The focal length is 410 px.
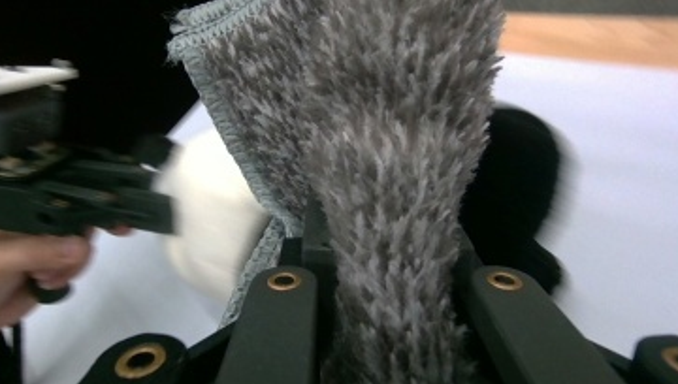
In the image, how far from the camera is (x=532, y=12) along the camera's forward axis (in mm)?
1308

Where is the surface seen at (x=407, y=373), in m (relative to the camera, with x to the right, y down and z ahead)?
(0.012, 0.031, 0.070)

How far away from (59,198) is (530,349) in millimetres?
253

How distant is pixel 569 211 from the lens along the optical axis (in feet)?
0.859

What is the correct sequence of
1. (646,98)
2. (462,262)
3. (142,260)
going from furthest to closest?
(142,260), (646,98), (462,262)

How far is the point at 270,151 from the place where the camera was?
12.7cm

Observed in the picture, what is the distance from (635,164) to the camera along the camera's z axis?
0.851ft

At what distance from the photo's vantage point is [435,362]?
0.069 metres

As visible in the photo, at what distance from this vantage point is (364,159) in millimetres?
78

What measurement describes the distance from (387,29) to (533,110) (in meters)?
0.274

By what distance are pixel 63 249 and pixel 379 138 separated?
0.794 ft

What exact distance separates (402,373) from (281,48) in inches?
3.53

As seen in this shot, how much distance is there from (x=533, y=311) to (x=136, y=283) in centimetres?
41.9

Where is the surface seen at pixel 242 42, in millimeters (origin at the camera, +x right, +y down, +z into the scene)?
(-28, -43, 118)

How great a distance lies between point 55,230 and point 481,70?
0.788 feet

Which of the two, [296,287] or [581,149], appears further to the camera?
[581,149]

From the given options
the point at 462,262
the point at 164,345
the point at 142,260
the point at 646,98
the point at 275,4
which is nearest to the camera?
the point at 164,345

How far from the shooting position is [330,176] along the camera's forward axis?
0.081 meters

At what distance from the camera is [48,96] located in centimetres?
24.1

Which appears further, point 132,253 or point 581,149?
point 132,253

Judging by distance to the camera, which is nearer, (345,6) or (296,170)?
(345,6)

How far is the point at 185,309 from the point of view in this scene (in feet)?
1.178

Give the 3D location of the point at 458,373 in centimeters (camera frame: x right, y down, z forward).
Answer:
(2.0, 3.0, 6.8)
